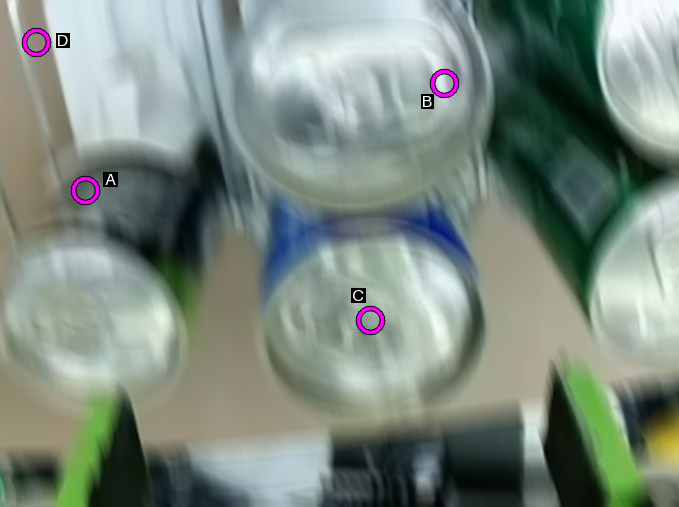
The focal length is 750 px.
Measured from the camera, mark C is 16.3 centimetres away.
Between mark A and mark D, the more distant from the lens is mark D.
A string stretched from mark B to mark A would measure 10.6 centimetres.
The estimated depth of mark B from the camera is 13.9 centimetres.
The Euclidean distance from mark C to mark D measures 18.8 centimetres.
